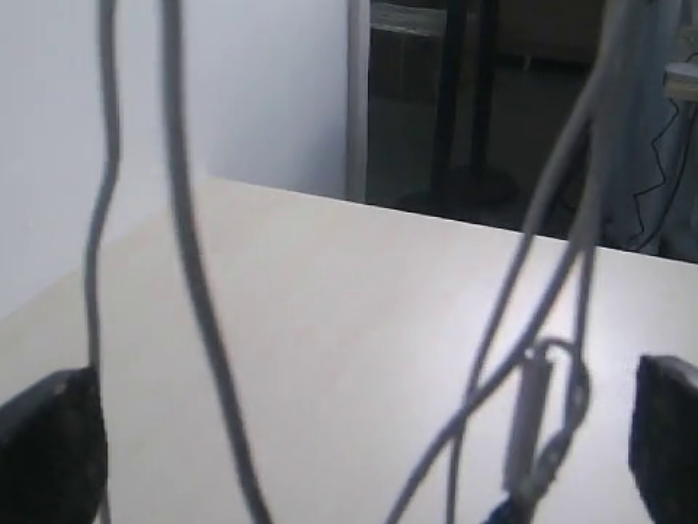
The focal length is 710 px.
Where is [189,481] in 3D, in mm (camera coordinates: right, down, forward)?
(-122, 168, 566)

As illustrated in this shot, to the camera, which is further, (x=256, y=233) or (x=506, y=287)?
(x=256, y=233)

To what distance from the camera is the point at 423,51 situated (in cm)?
341.1

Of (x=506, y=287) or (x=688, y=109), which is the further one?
(x=688, y=109)

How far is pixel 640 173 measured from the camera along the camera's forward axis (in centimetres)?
216.7

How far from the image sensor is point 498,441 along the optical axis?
0.598 meters

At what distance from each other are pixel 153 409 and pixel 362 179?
1.058 meters

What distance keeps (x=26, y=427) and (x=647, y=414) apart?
9.1 cm

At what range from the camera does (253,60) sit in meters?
1.084

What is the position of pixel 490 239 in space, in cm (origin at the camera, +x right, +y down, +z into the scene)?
(17.8, -2.8, 89.7)

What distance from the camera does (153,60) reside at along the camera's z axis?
858mm

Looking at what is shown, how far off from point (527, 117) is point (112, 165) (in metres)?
2.880

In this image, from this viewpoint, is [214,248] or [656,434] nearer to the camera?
[656,434]

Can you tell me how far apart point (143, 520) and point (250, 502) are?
7.8cm

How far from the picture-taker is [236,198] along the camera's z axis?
39.61 inches

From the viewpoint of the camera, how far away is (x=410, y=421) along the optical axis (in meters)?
0.618

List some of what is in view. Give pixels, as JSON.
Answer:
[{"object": "inline remote", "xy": [528, 415]}]

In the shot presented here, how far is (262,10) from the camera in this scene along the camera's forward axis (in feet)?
3.519
